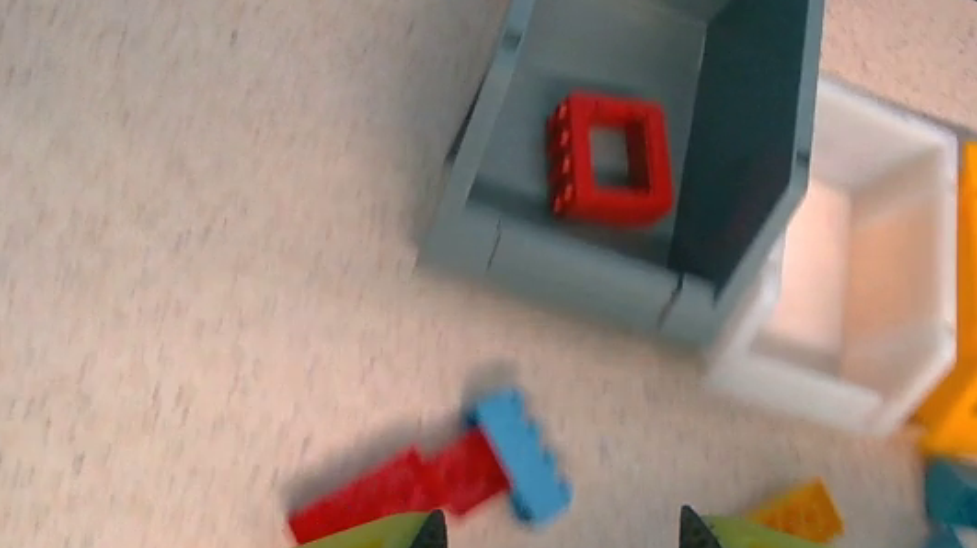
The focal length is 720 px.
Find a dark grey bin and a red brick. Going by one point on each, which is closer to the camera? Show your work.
Dark grey bin: at (771, 50), depth: about 37.9 cm
Red brick: at (398, 490), depth: about 31.9 cm
Comparison: 31.9 < 37.9
Closer to the camera: red brick
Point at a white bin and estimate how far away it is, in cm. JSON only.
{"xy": [845, 296], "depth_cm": 46.0}
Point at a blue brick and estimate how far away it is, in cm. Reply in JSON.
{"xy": [521, 451], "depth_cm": 33.4}
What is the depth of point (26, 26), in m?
0.343
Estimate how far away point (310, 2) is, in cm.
39.5
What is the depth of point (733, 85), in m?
0.413
